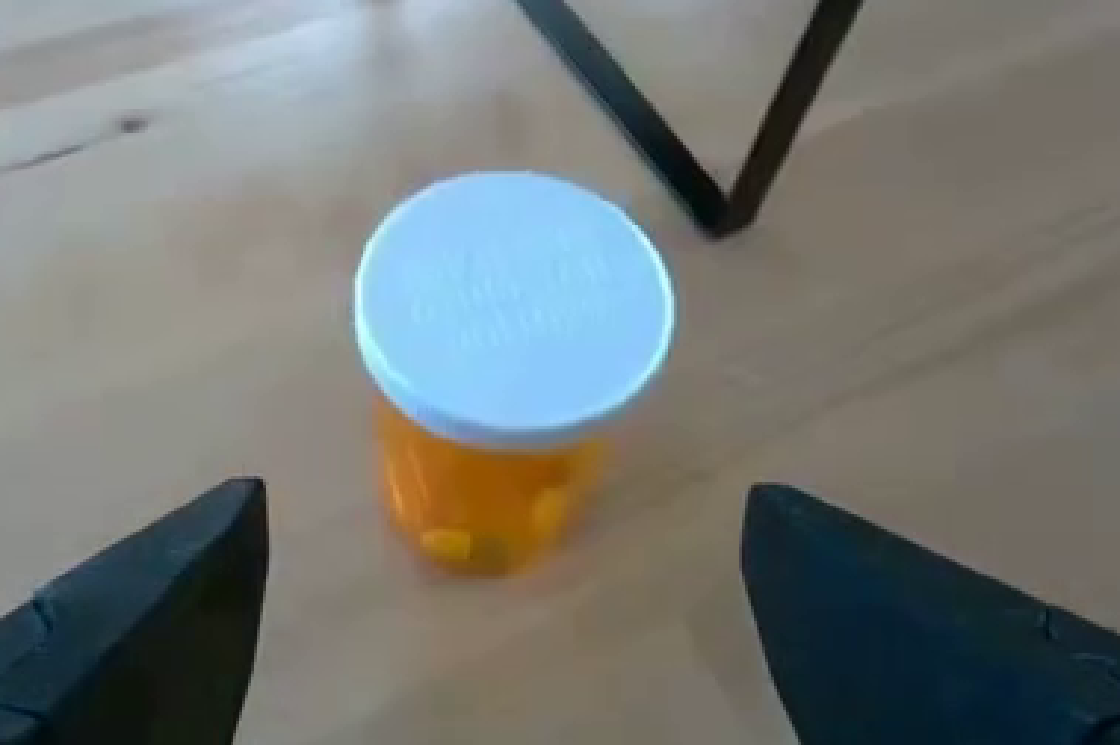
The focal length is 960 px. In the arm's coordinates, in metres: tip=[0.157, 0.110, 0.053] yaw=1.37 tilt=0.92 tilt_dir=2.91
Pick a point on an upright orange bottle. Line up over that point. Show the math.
Upright orange bottle: pixel (509, 415)
Going straight down, the gripper lands at: (479, 684)
Offset right in the image ≈ -0.001 m
Offset up in the image ≈ 0.018 m
Image right, in the arm's axes = (cos(yaw), sin(yaw)) = (cos(1.37), sin(1.37)) = (0.199, 0.980)
Image up, in the arm's axes = (-sin(yaw), cos(yaw)) = (-0.980, 0.199)
Move = offset right * image right + offset up * image up = -0.001 * (0.199, 0.980) + 0.018 * (-0.980, 0.199) = (-0.018, 0.003) m
Goal = tip + move = (0.157, 0.110) + (-0.018, 0.003) = (0.139, 0.113) m
Distance to move = sqrt((-0.018)^2 + 0.003^2) = 0.018 m
Lined up before the move (within 0.02 m)? 0.018 < 0.02, so yes
